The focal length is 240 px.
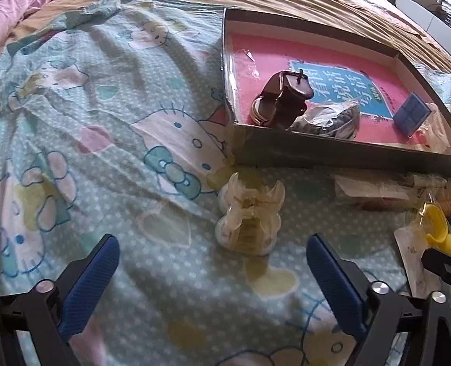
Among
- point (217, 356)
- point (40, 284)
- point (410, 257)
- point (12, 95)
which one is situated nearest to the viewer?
point (40, 284)

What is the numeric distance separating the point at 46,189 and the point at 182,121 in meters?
0.118

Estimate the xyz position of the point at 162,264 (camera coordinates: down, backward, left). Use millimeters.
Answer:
(43, -118, 33)

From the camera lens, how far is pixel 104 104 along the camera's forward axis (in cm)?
19.0

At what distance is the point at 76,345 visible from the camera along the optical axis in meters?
0.090

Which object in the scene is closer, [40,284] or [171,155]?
[40,284]

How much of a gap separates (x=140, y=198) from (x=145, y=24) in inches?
11.34

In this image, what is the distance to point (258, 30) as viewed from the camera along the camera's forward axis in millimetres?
276

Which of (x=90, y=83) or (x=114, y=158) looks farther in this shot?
(x=90, y=83)

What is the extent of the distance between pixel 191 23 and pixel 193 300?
1.136 feet

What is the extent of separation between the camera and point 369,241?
143mm

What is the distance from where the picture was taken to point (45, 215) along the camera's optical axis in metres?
0.127

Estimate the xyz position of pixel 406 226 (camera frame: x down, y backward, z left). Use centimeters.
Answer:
(3.5, -14.6, -14.0)

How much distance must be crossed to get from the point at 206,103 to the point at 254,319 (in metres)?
0.169

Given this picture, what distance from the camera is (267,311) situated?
10.6cm

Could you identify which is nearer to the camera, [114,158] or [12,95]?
[114,158]

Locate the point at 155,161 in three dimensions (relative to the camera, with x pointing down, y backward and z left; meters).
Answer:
(-0.015, -0.158, 0.048)

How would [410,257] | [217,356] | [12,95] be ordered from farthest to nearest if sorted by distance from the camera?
[12,95] → [410,257] → [217,356]

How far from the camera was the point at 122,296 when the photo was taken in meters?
0.108

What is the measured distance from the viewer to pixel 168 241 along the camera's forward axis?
0.128 m

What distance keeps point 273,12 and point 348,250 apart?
0.437 metres

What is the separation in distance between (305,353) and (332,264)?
0.205 ft

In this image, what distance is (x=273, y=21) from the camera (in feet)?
0.878
